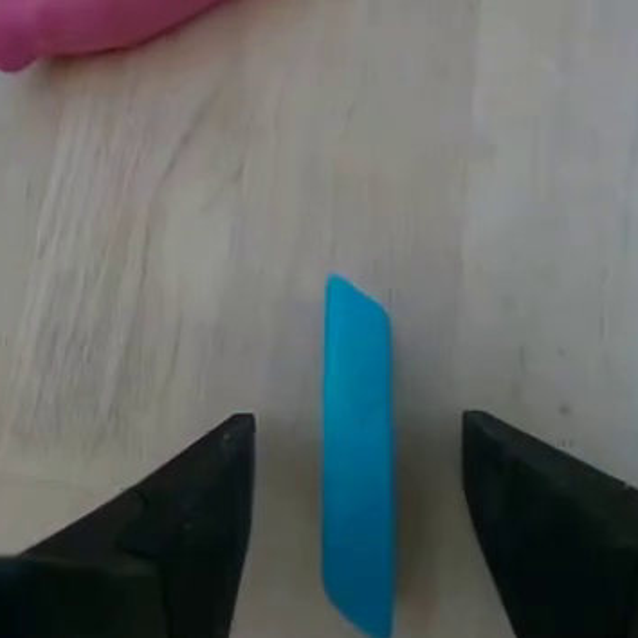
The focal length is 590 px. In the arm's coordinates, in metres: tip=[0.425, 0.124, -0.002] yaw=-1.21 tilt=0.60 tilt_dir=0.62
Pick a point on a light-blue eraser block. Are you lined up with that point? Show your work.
Light-blue eraser block: pixel (357, 325)
Spot straight below the gripper: (354, 433)
Offset right in the picture: about 0.002 m
Offset up in the picture: about 0.017 m
Picture right, in the arm's axes = (cos(yaw), sin(yaw)) = (cos(-1.21), sin(-1.21)) = (0.353, -0.936)
Picture up, in the arm's axes = (-sin(yaw), cos(yaw)) = (0.936, 0.353)
Move = offset right * picture right + offset up * picture up = 0.002 * (0.353, -0.936) + 0.017 * (0.936, 0.353) = (0.017, 0.004) m
Goal = tip + move = (0.425, 0.124) + (0.017, 0.004) = (0.442, 0.128) m
Length of the move = sqrt(0.017^2 + 0.004^2) = 0.017 m
Lined up (within 0.02 m)? 0.017 < 0.02, so yes
